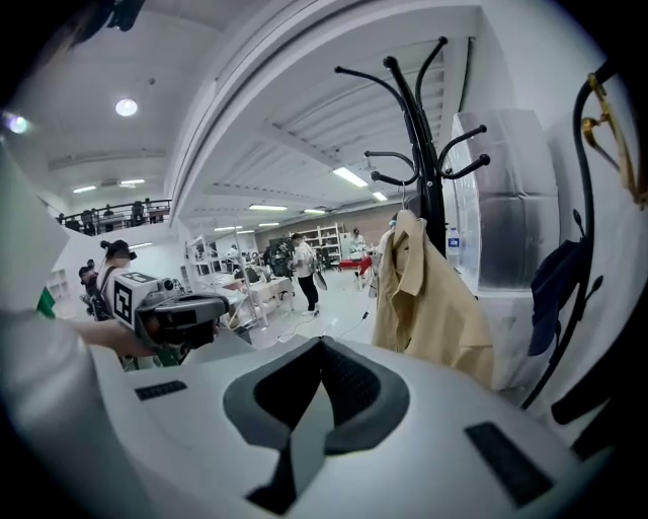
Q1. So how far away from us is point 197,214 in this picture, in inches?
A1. ~141.2 inches

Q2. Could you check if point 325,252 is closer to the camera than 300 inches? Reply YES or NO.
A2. YES

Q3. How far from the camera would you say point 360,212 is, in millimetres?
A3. ~4700 millimetres

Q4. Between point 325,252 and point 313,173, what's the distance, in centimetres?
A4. ~274.2 centimetres

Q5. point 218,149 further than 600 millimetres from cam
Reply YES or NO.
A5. YES

